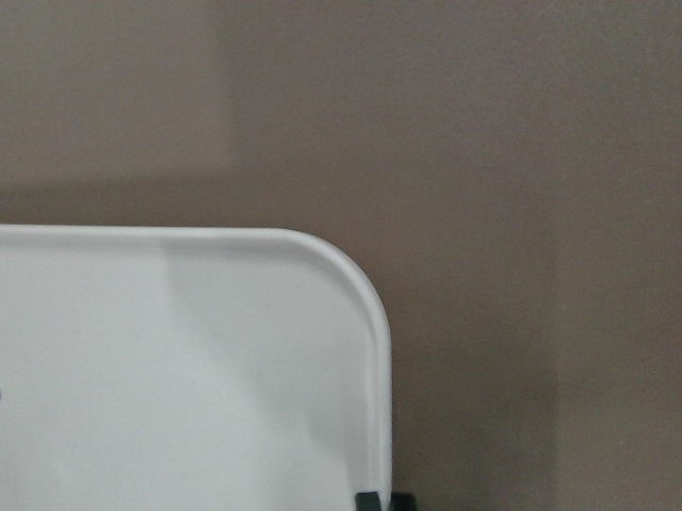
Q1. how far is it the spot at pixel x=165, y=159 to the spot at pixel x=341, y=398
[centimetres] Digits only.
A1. 11.4

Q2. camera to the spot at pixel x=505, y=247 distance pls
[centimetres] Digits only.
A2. 16.0

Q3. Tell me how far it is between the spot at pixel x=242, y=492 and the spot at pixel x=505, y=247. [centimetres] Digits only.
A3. 12.4

